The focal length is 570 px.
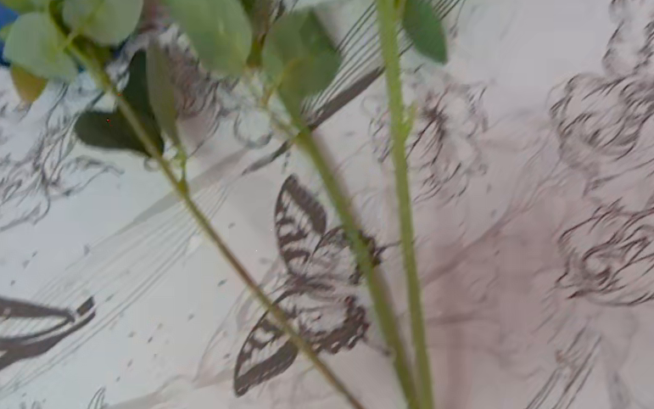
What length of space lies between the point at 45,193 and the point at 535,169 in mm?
230

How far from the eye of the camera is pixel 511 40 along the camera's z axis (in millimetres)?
262

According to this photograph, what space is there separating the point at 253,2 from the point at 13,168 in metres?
0.14

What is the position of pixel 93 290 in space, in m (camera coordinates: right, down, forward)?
(-0.102, 0.038, 0.270)

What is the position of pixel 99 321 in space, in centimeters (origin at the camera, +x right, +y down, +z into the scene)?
(-9.8, 5.0, 26.4)

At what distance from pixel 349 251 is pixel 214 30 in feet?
0.38

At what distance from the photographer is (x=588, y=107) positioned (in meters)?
0.24

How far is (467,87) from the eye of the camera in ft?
0.85

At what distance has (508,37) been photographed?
263 mm

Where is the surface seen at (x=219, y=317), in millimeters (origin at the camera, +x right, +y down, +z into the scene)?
(-44, 46, 248)

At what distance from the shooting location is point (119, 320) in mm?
261

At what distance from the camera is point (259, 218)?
0.26 m

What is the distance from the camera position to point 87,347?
260 millimetres

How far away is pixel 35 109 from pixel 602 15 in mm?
280

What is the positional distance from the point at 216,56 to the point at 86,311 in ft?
0.40

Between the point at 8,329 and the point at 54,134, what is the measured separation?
93 mm

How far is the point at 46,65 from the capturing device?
28.1 cm

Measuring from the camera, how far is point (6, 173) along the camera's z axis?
31.1 centimetres
